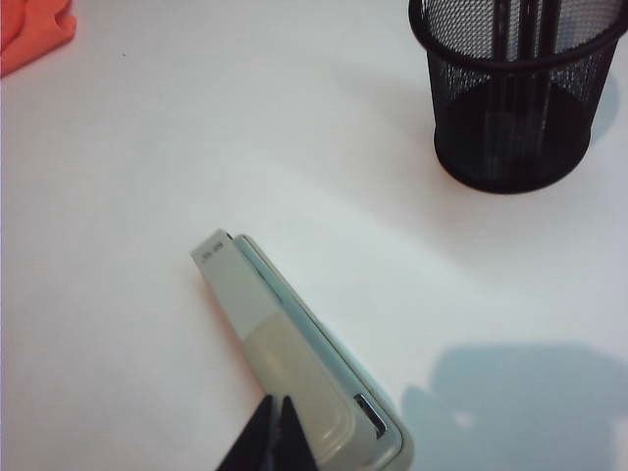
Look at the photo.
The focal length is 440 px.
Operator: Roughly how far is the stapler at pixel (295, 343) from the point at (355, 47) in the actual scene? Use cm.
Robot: I'd say 24.0 cm.
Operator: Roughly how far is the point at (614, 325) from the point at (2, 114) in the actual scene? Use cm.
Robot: I'd say 54.6 cm.
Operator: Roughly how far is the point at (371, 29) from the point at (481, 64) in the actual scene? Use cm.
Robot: I'd say 18.5 cm.
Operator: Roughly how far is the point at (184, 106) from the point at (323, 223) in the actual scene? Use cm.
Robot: I'd say 17.6 cm.
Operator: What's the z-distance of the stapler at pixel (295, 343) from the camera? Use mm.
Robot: Looks like 191 mm.
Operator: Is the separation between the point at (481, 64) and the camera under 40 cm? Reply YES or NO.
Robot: YES
